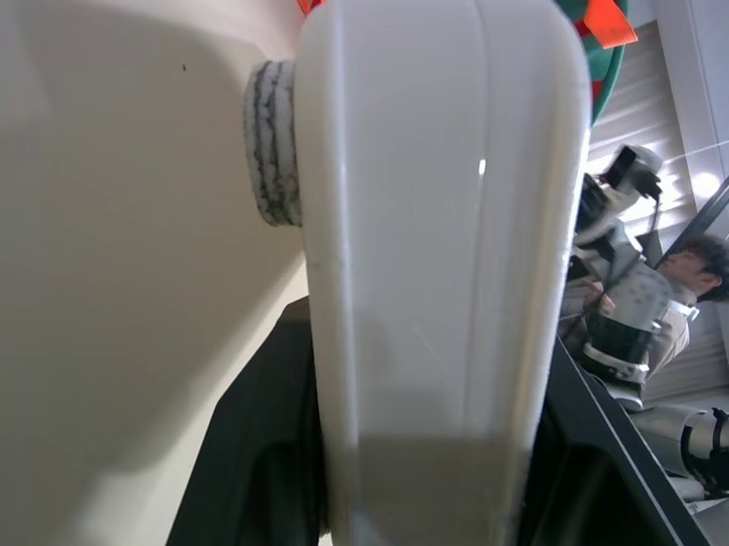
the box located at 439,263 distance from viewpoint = 0.056 m
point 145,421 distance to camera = 0.092 m
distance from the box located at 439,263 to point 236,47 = 0.152 m
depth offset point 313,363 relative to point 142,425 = -0.024 m
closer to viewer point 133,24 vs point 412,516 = Point 412,516
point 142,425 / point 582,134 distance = 0.094 m
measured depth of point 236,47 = 0.169 m
